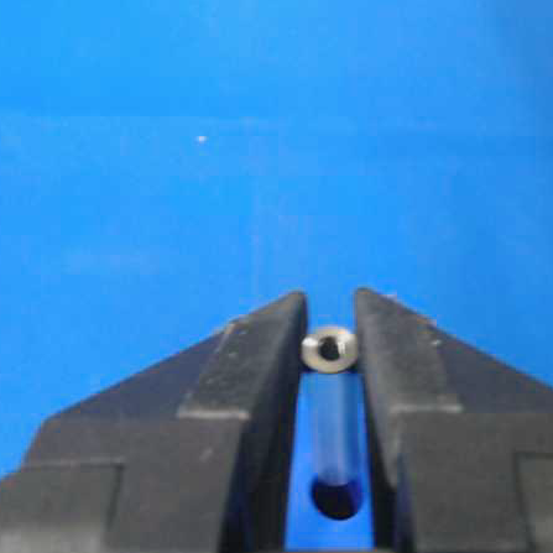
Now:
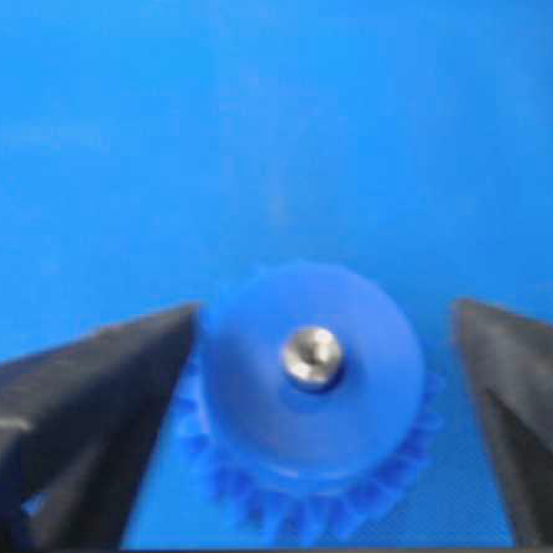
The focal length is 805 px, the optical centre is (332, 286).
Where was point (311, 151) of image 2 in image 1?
[323, 233]
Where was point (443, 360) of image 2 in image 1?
hidden
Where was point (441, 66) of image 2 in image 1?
[443, 154]
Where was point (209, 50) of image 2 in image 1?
[232, 137]
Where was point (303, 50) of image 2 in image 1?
[317, 138]
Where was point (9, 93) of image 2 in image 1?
[49, 175]
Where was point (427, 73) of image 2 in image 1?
[430, 161]
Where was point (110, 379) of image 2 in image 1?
on the gripper
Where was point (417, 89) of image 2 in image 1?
[421, 176]
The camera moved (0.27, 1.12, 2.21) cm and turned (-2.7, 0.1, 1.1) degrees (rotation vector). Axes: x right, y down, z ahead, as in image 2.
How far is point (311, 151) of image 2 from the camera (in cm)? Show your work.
Match in image 1: (323, 233)
Lens distortion: small
Corrected for the turn = (323, 233) rotated by (2.7, -0.1, -1.1) degrees = (320, 195)
Disparity in y = 195 - 151 = 44 px
Pixels from centre = 195 - 286 = -91 px
Depth = (focal length · move down - pixels from centre · move ahead) / disparity = (805 · 1.12 - (-91) · 2.21) / 44 = (901.6 - (-201.11)) / 44 = 1102.71 / 44 = 25.1 cm
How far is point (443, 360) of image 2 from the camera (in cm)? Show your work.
Match in image 1: hidden, so can't triangulate
Depth ≈ 22.4 cm
